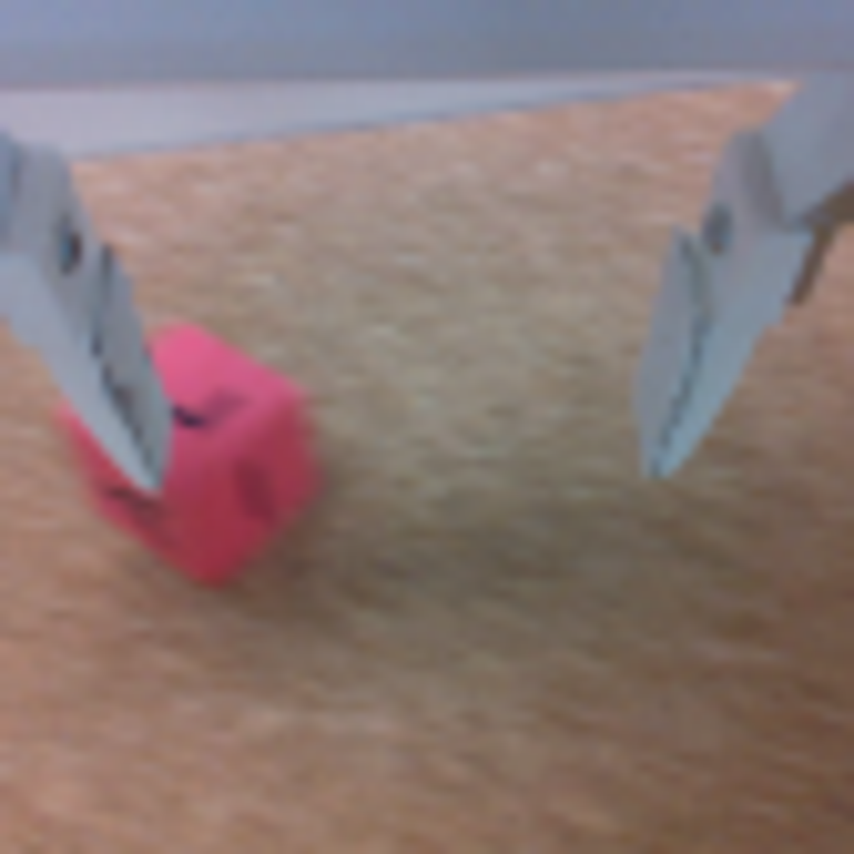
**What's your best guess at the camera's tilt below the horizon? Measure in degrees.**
52 deg.

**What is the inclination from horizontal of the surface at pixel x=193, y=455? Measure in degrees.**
7 deg.

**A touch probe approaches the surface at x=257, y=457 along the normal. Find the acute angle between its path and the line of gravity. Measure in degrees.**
89 deg.

